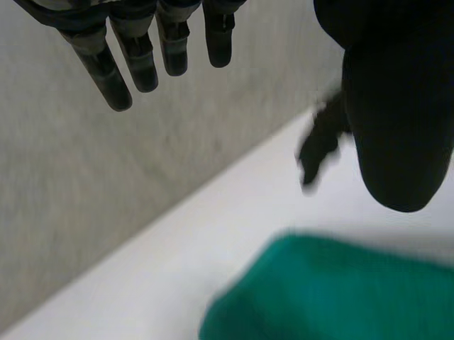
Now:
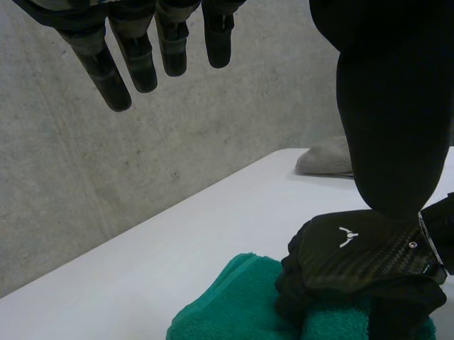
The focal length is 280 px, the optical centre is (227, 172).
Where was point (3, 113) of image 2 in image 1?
[48, 109]
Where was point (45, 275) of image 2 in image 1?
[114, 253]
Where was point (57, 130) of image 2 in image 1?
[97, 117]
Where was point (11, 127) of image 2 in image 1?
[57, 120]
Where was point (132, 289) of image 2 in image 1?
[191, 256]
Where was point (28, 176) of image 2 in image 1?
[80, 165]
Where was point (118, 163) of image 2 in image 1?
[159, 141]
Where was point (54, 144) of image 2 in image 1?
[97, 131]
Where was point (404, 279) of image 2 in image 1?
moved
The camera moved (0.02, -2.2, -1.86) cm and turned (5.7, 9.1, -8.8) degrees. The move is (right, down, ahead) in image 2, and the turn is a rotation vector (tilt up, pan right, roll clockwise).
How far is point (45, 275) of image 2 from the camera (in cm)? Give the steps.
Same point in image 1: (114, 253)
Lens distortion: small
Corrected for the turn = (114, 253) rotated by (-5.7, -9.1, 8.8) degrees = (38, 268)
Disparity in x = 38 − 45 = -7 px, too small to triangulate
Depth by eye ≈ 56.2 cm
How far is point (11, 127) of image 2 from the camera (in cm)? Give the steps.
Same point in image 1: (57, 120)
Lens distortion: small
Corrected for the turn = (57, 120) rotated by (-5.7, -9.1, 8.8) degrees = (3, 113)
Disparity in y = 113 − 127 = -14 px
Pixels from centre = 113 − 172 = -59 px
Depth = (focal length × move down − pixels from centre × move ahead) / disparity = (280 × (-2.2) − (-59) × (-1.86)) / (-14) = (-616 − 109.74) / (-14) = -725.74 / (-14) = 51.8 cm
